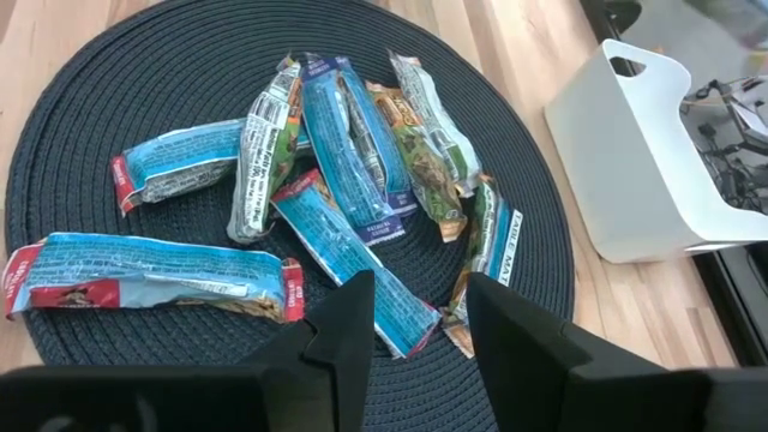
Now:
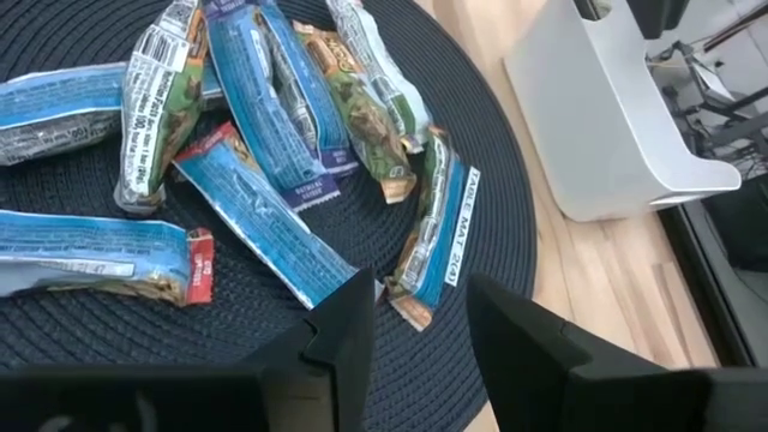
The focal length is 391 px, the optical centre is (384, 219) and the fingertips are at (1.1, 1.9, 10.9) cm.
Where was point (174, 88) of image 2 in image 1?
[279, 142]
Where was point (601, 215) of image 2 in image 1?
[637, 258]
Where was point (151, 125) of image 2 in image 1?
[264, 174]
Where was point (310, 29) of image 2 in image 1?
[378, 87]
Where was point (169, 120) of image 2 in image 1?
[276, 169]
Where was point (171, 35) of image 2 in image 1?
[276, 99]
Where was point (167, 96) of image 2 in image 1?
[274, 150]
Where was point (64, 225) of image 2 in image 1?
[195, 252]
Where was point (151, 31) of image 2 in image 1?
[263, 97]
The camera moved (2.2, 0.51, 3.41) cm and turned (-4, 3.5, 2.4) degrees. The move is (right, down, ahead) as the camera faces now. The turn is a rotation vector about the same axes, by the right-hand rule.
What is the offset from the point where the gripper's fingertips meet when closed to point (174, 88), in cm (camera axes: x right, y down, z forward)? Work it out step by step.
Same point in image 1: (279, 142)
Lens distortion: small
Corrected for the turn = (279, 142) rotated by (4, -3.5, -2.4) degrees = (247, 117)
Parallax in x = 247 - 174 = 73 px
Pixels from centre = 247 - 384 = -137 px
Depth = (focal length * move right - pixels from centre * move ahead) / parallax = (391 * 2.2 - (-137) * 3.41) / 73 = (860.2 - (-467.17)) / 73 = 1327.37 / 73 = 18.2 cm
Right of the camera ~ -9.9 cm
Down from the camera ~ -6.2 cm
Offset = (right, down, depth) - fingertips = (-9.9, -6.2, 18.2) - (1.1, 1.9, 10.9) = (-11.0, -8.1, 7.3) cm
Is that point where the fingertips would close? no
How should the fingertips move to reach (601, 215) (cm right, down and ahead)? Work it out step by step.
Same point in image 1: (637, 258)
Lens distortion: small
Corrected for the turn = (637, 258) rotated by (4, -3.5, -2.4) degrees = (604, 220)
Parallax in y = 220 - 215 = 5 px, too small to triangulate
Depth ~ 31.6 cm
Right of the camera ~ 17.7 cm
Down from the camera ~ -0.3 cm
Offset = (right, down, depth) - fingertips = (17.7, -0.3, 31.6) - (1.1, 1.9, 10.9) = (16.6, -2.2, 20.7) cm
Is that point where the fingertips would close? no
